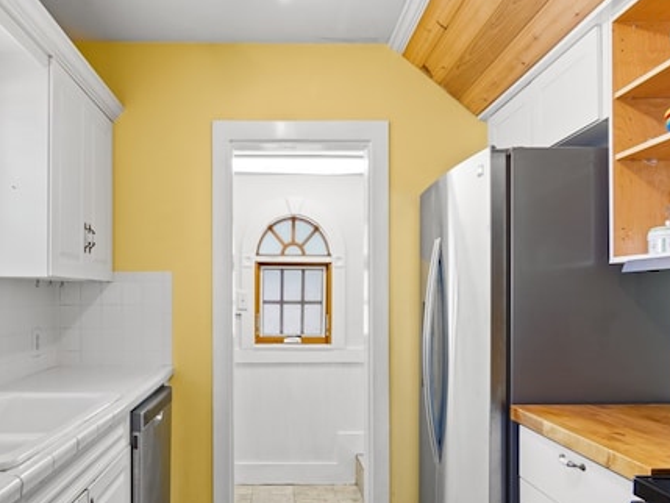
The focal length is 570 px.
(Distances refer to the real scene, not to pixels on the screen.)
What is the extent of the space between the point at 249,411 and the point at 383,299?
177 centimetres

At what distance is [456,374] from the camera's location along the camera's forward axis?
7.12ft

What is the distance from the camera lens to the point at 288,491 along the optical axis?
3.85m

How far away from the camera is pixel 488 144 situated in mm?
3016

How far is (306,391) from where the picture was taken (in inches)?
163

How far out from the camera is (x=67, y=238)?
2249mm

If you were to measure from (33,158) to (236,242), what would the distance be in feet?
7.52

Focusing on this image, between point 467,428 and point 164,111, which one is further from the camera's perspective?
point 164,111

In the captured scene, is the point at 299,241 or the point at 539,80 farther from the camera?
the point at 299,241

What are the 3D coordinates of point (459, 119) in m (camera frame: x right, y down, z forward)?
(0.64, -0.68, 3.04)

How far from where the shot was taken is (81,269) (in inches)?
94.7

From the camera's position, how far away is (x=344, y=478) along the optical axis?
406 cm

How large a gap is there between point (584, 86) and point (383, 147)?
1.10 m

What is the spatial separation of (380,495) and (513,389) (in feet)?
4.09

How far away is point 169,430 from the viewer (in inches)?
104

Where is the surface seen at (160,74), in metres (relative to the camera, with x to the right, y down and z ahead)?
(-0.90, -0.90, 2.94)

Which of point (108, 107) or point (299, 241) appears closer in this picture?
point (108, 107)

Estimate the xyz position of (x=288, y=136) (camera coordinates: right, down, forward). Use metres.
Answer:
(-0.24, -0.58, 2.93)

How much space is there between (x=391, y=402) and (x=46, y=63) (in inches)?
84.0

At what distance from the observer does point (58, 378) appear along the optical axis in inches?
93.5

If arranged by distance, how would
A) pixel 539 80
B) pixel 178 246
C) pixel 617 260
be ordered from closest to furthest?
pixel 617 260 → pixel 539 80 → pixel 178 246

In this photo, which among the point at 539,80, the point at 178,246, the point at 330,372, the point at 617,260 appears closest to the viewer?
the point at 617,260

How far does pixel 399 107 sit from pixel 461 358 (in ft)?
4.77
